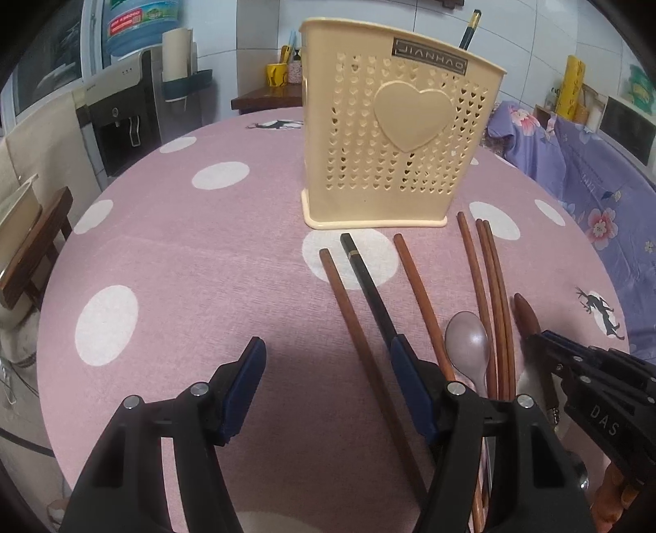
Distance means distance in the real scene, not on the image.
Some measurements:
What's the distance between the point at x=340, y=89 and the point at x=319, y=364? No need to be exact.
15 cm
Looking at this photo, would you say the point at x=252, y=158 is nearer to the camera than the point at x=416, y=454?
no
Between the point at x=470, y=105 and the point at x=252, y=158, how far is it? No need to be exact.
25 cm
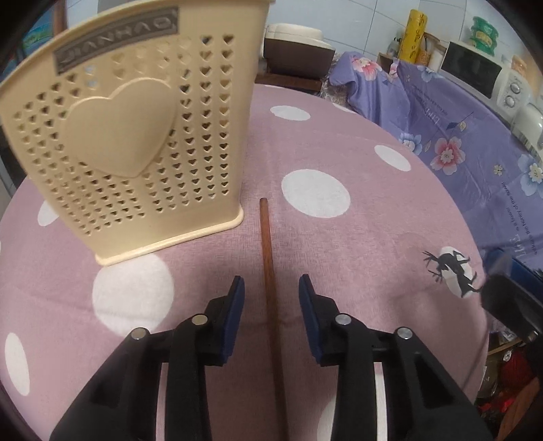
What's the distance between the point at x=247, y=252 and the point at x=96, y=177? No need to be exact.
11 cm
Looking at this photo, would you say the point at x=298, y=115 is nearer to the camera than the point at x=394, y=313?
no
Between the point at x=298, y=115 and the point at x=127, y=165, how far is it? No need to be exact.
30 cm
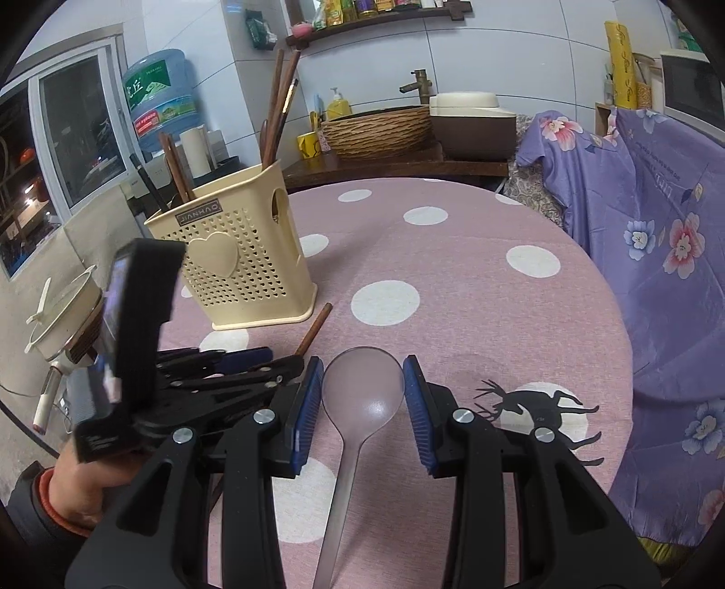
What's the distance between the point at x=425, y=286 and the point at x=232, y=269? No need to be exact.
20 cm
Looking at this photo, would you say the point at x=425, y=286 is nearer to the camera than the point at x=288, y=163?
yes
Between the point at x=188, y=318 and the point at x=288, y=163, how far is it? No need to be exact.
87 cm
